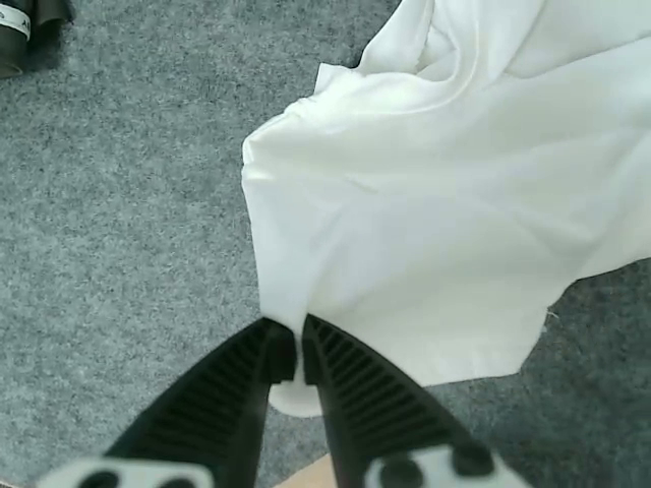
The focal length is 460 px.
From this vantage point, how far off is pixel (353, 21), in mm? A rough figure will do.
=> 227 millimeters
Along the viewing direction, how far away is pixel (299, 429), in mm? A rough figure will do.
=> 252 millimeters
How far does pixel (70, 120) lie from the point of view of this shot, in mm? A rough figure will do.
=> 245 millimeters
Depth reading at pixel (292, 426), in mm? A rough figure will do.
=> 253 millimeters
Now find how far pixel (70, 120) is from pixel (76, 223). Answer in mm. A rough figure will do.
=> 55 millimeters
What's the depth to pixel (199, 333), in mm? A rough figure will do.
=> 255 millimeters
How far is pixel (17, 287) from me, looking through this camera, in mm? A rough figure will do.
=> 258 millimeters
